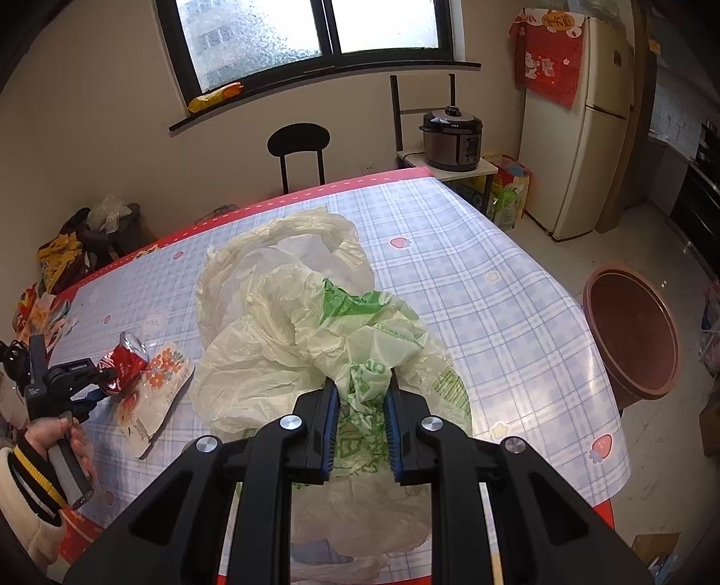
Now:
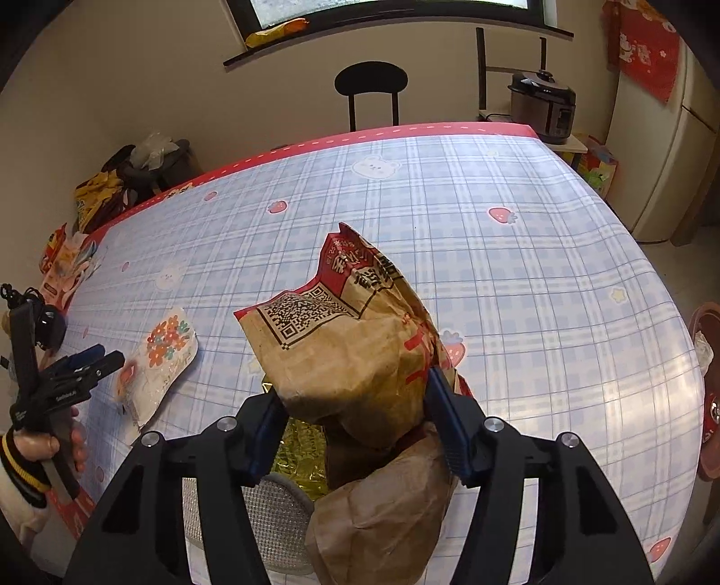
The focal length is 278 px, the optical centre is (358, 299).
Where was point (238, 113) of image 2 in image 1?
[182, 177]
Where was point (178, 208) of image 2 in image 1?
[149, 267]
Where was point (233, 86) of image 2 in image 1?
[178, 151]
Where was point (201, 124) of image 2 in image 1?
[150, 188]
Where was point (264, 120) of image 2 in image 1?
[206, 183]
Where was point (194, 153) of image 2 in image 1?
[144, 217]
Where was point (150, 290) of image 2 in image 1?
[139, 334]
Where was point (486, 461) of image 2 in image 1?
on the gripper
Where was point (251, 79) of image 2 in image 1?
[193, 143]
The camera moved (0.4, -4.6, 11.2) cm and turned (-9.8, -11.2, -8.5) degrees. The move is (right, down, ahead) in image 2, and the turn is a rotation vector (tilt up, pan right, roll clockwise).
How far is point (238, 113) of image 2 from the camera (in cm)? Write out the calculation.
Same point in image 1: (182, 177)
Lens distortion: too large to triangulate
Depth ~ 94.1 cm
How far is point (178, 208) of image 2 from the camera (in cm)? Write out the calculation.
Same point in image 1: (149, 267)
Lens distortion: too large to triangulate
Depth ~ 43.4 cm
